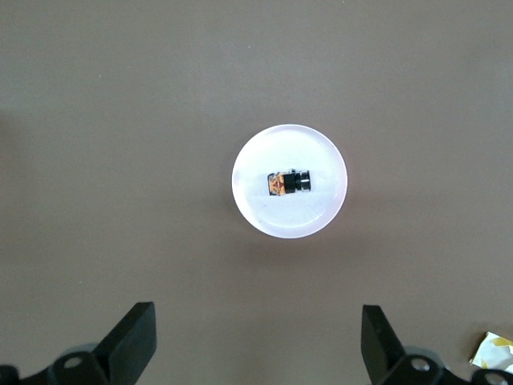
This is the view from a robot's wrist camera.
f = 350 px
(1) Quick one: gripper-relative move to the plate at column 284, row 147, all three components in millimetres? Answer in JSON. Count left and up and forward as positive.
Solution: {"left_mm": -13, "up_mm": 72, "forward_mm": 419}
